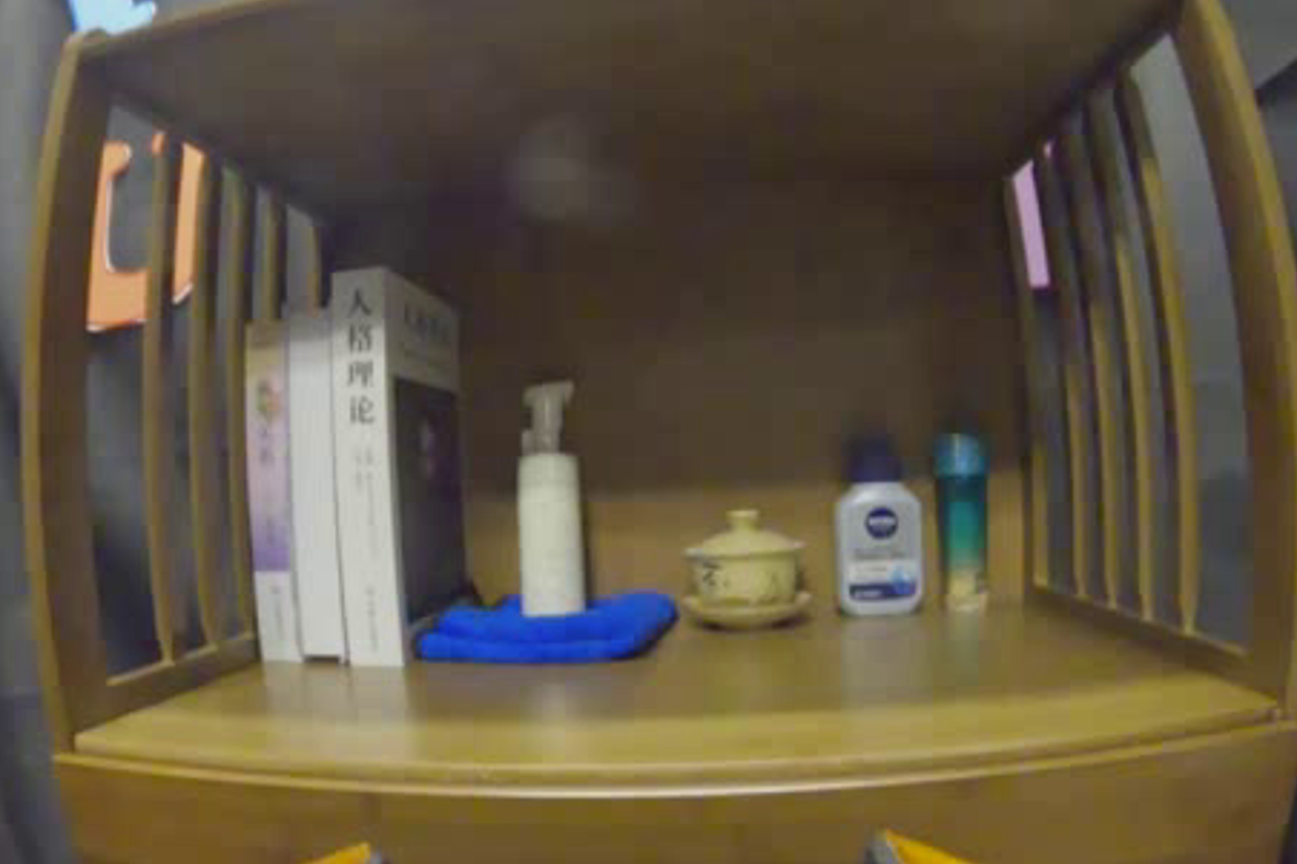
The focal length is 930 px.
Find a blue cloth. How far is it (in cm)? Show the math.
Location: (477, 632)
Opposite edges: (417, 643), (671, 622)
Size in the image = sqrt((671 - 417)**2 + (643 - 622)**2) = 255 px
Real size ~ 15.5 cm
Depth = focal length * real size / size in the image = 930 * 15.5 / 255 = 56.5 cm
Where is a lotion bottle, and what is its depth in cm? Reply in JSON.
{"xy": [555, 489], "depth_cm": 63.7}
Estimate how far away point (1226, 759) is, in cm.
29.7
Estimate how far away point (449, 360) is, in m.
0.648
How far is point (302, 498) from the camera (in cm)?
53.0
